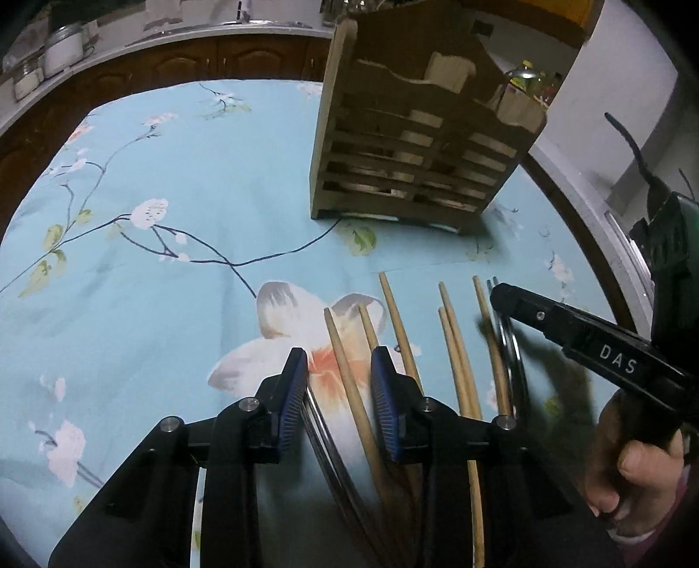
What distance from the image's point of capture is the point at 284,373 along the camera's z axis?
0.345 feet

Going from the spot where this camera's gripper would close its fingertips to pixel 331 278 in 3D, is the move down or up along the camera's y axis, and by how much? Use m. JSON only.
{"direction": "up", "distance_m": 0.040}

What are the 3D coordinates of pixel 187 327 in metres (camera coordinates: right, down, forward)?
(-0.083, 0.022, 0.132)

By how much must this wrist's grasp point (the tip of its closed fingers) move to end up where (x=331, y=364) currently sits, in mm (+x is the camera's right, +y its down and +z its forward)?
(-2, 7, 11)

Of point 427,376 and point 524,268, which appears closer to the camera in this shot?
point 427,376

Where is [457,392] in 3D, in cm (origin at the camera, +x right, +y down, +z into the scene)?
(7.5, 6.5, 14.7)

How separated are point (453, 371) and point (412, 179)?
5.16 inches

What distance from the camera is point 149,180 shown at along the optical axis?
7.13 inches

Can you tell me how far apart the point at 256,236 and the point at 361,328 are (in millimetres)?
91

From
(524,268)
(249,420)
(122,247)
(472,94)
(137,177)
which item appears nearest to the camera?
(249,420)

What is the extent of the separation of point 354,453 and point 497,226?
0.854 feet

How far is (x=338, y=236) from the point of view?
0.622ft

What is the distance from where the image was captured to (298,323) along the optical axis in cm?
14.9

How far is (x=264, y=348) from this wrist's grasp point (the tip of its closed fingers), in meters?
0.039

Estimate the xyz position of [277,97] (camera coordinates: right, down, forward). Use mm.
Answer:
(-84, -267, 306)

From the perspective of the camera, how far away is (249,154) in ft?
0.725

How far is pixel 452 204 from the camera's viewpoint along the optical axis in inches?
7.73

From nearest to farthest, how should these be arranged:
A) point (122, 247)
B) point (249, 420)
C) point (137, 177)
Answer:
point (249, 420) → point (122, 247) → point (137, 177)

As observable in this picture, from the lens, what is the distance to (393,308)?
0.167 meters

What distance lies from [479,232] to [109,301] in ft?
1.017

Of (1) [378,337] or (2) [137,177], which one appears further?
(2) [137,177]

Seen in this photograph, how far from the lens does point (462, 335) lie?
0.169 metres

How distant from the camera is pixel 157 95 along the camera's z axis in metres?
0.275

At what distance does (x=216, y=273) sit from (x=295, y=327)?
59 mm

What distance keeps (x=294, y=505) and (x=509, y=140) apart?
0.826ft

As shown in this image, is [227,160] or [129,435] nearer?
[129,435]

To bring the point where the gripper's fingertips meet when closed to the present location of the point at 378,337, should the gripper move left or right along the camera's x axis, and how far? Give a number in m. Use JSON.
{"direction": "right", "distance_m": 0.025}
